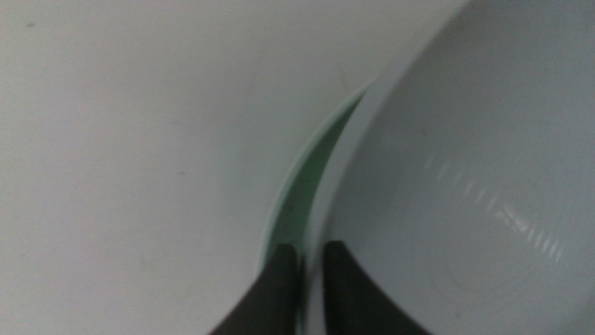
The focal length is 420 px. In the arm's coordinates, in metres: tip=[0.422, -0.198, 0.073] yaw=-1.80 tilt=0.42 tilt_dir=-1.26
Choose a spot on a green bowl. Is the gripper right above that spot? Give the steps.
Green bowl: at (302, 181)
Where the gripper would land: (261, 229)
Error right in the image ~ 0.016 m
Error up in the image ~ 0.018 m
Image right, in the arm's axes = (cos(yaw), sin(yaw)) = (cos(-1.80), sin(-1.80)) = (-0.227, -0.974)
Image up, in the arm's axes = (-sin(yaw), cos(yaw)) = (0.974, -0.227)
Move = error right * image right + error up * image up = 0.016 * (-0.227, -0.974) + 0.018 * (0.974, -0.227) = (0.014, -0.020) m
New position = tip + move = (0.422, -0.198) + (0.014, -0.020) = (0.436, -0.218) m
Distance to move = sqrt(0.014**2 + (-0.020)**2) = 0.024 m
Lined up (within 0.02 m)? 0.024 >= 0.02, so no
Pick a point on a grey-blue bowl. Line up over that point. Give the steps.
Grey-blue bowl: at (465, 186)
Where the gripper would land: (261, 229)
Error right in the image ~ 0.073 m
Error up in the image ~ 0.015 m
Image right, in the arm's axes = (cos(yaw), sin(yaw)) = (cos(-1.80), sin(-1.80)) = (-0.227, -0.974)
Image up, in the arm's axes = (-sin(yaw), cos(yaw)) = (0.974, -0.227)
Move = error right * image right + error up * image up = 0.073 * (-0.227, -0.974) + 0.015 * (0.974, -0.227) = (-0.002, -0.075) m
New position = tip + move = (0.422, -0.198) + (-0.002, -0.075) = (0.420, -0.273) m
Distance to move = sqrt((-0.002)**2 + (-0.075)**2) = 0.075 m
Lined up already (within 0.02 m)? 0.075 >= 0.02, so no
